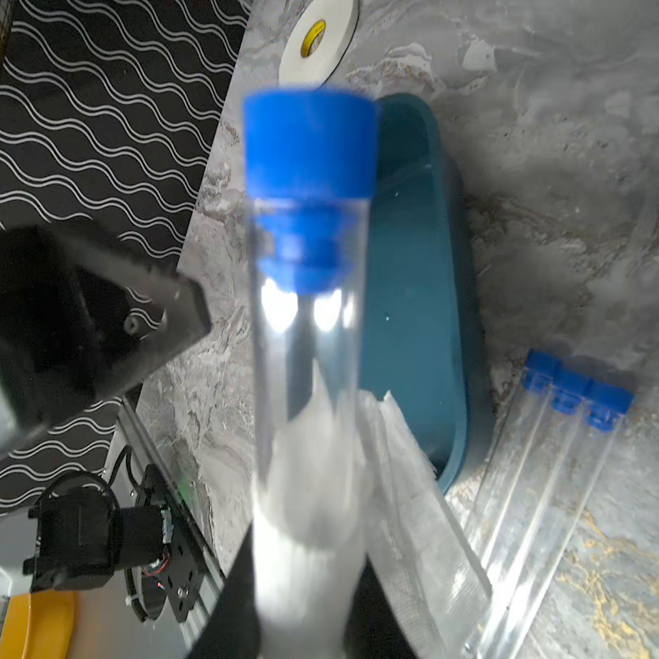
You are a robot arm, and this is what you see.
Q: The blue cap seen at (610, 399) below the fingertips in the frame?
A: No.
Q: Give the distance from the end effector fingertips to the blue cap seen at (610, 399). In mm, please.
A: I'd put it at 163 millimetres.
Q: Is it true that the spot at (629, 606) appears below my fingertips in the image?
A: Yes.
